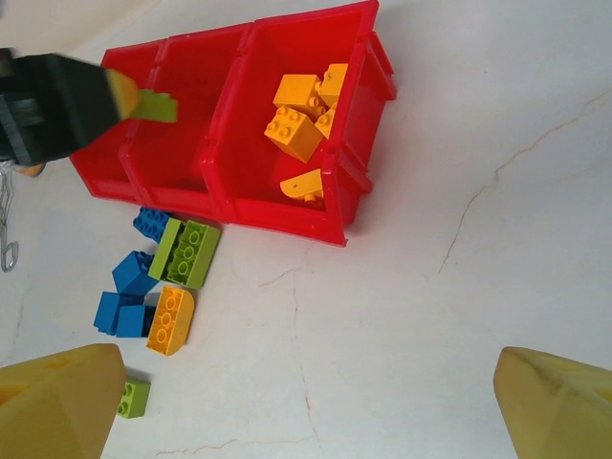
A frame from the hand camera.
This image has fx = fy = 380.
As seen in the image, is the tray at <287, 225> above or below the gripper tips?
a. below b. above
b
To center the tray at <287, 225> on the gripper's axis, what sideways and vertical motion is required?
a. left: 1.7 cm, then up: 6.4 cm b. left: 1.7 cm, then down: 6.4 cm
b
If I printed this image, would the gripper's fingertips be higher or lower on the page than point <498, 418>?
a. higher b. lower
a
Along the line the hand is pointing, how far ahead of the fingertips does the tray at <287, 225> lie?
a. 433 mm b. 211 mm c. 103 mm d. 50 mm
b
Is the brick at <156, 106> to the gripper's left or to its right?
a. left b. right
a
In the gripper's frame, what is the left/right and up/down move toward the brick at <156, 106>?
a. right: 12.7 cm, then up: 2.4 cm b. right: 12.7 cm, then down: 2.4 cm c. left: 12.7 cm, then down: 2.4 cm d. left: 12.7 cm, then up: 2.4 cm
d
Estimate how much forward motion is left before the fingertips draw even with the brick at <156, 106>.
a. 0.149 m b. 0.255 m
b
